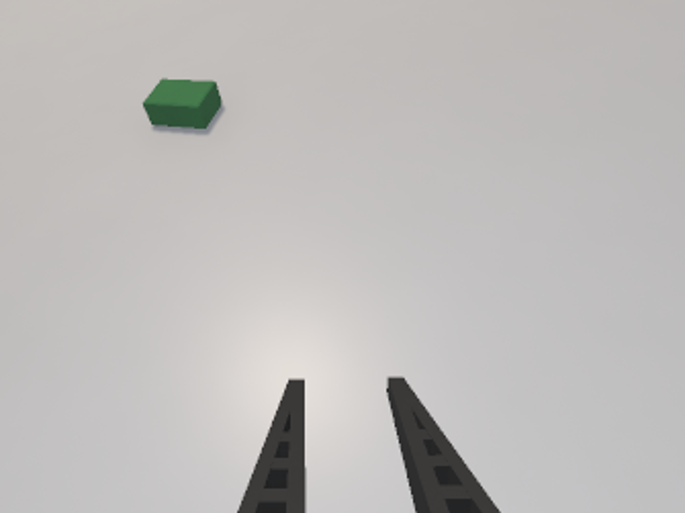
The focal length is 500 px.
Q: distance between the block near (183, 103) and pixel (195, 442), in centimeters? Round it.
21 centimeters.
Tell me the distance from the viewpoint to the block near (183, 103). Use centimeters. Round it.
31 centimeters.
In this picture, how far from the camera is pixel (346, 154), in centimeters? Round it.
29 centimeters.
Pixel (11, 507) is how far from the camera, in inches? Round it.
7 inches.
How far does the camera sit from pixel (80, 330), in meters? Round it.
0.22 meters.
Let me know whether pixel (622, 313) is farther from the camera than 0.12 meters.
Yes.
